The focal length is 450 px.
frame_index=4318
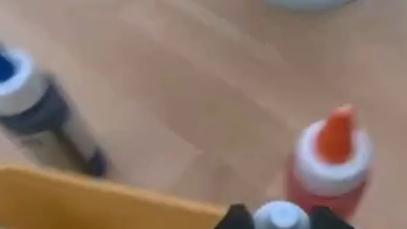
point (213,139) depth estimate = 29.0 cm.
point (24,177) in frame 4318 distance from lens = 20.4 cm.
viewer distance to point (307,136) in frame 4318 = 17.3 cm.
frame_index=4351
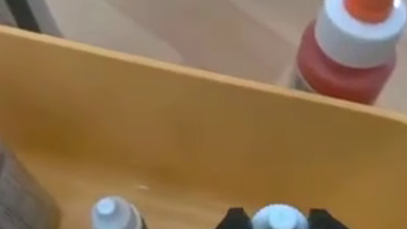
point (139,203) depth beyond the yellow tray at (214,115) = 4.6 cm.
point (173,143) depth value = 18.4 cm.
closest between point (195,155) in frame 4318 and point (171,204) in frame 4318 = Point (171,204) in frame 4318.
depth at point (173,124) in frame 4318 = 30.1 cm.
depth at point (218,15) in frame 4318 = 35.0 cm.
